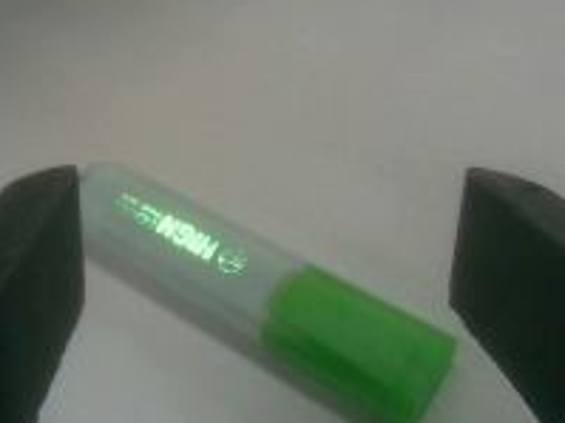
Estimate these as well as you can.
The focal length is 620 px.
Prompt: Give me the depth of the spot at pixel (x=66, y=401).
Response: Estimated at 16 centimeters.

Prompt: Of the spot at pixel (x=452, y=120) and the spot at pixel (x=376, y=410), which lies nearer to the camera?
Response: Pretty sure it's the spot at pixel (x=376, y=410).

Prompt: How far are the spot at pixel (x=163, y=185) and the spot at pixel (x=205, y=78) from each other?
Response: Straight line: 5 centimeters.

Prompt: For my depth test, please say which of the spot at pixel (x=205, y=78) and the spot at pixel (x=310, y=336) is the farther object.
Response: The spot at pixel (x=205, y=78), it's more distant.

